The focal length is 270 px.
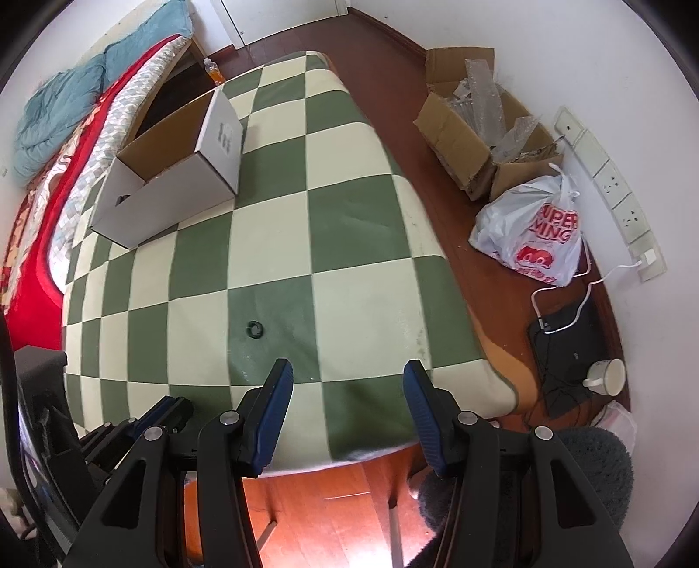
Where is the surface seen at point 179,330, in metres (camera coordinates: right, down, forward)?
(-0.155, 0.031, 0.212)

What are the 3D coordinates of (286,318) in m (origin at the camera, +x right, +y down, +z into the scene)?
(-0.045, 0.016, 0.198)

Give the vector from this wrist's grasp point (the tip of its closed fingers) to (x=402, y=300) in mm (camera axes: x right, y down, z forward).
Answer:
(37, -33, 57)

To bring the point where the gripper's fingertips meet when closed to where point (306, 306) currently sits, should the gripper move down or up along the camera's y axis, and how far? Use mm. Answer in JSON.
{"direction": "up", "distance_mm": 29}

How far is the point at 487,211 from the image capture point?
56.3 cm

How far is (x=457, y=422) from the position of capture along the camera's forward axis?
2.79 inches

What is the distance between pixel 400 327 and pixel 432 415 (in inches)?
4.23

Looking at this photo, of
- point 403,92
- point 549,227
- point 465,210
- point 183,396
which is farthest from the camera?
point 403,92

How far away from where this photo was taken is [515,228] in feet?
1.633

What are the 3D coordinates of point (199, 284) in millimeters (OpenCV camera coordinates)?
(-135, -11, 220)

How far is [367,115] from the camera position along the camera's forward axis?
0.834 m

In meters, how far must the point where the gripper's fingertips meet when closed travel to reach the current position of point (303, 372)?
0.067

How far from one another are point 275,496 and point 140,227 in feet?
2.255

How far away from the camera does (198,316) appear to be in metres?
0.212

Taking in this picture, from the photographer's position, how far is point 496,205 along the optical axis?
0.544 metres

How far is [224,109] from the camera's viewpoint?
215 mm

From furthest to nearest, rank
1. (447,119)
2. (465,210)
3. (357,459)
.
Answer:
1. (465,210)
2. (447,119)
3. (357,459)

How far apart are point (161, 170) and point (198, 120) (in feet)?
0.334

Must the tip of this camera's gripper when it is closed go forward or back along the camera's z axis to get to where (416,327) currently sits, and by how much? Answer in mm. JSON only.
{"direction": "forward", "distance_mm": 51}

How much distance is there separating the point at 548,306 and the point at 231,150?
2.407 ft

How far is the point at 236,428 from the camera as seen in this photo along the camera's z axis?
0.071 m

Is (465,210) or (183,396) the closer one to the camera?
(183,396)

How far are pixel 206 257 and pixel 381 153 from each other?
18.9 centimetres

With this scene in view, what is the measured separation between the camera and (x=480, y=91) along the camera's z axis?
0.532 meters

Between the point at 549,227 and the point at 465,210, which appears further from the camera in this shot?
the point at 465,210

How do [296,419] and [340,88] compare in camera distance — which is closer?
[296,419]

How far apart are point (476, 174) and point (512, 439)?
632mm
